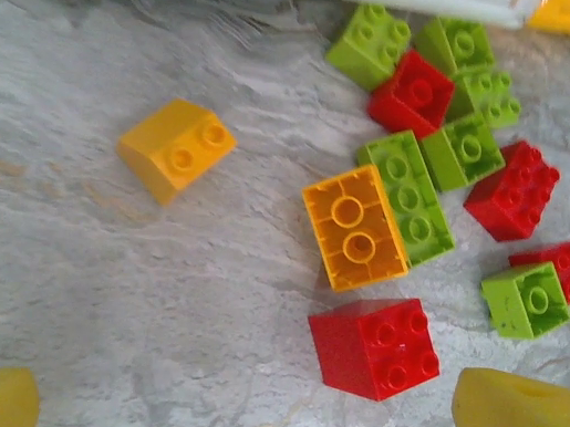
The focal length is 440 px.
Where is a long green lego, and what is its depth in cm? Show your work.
Pixel: (368, 52)
Edges: (350, 77), (392, 16)
Size in pixels = √((392 - 350)² + (77 - 16)²) = 74 px
Physical size ≈ 3.6 cm
Depth = focal length · physical size / size in pixels = 440 · 3.6 / 74 = 21.4 cm
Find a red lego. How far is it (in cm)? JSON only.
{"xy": [372, 344], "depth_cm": 16.1}
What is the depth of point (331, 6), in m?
0.232
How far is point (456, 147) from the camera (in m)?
0.220
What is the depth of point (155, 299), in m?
0.175
